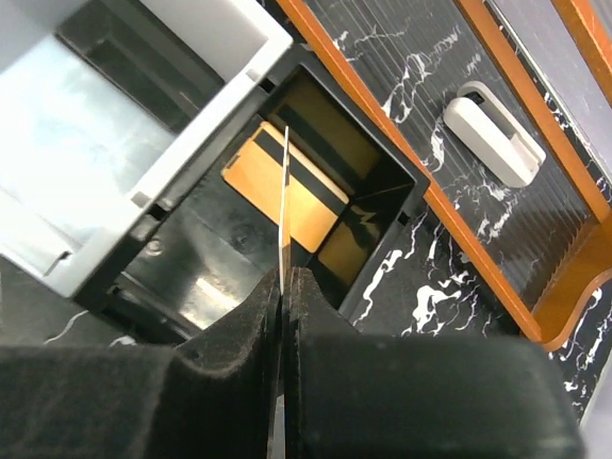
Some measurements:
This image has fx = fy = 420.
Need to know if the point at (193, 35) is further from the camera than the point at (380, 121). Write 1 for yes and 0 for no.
0
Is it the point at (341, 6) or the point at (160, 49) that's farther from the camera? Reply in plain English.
Out of the point at (341, 6) and the point at (160, 49), the one further from the camera is the point at (341, 6).
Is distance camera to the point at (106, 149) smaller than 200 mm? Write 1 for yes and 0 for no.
0
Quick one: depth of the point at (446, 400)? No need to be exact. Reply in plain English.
The camera sees the point at (446, 400) at a depth of 31 mm.
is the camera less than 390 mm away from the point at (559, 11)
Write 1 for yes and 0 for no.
1
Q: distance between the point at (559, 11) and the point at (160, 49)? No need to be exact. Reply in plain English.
The estimated distance from the point at (160, 49) to the point at (559, 11) is 237 mm.
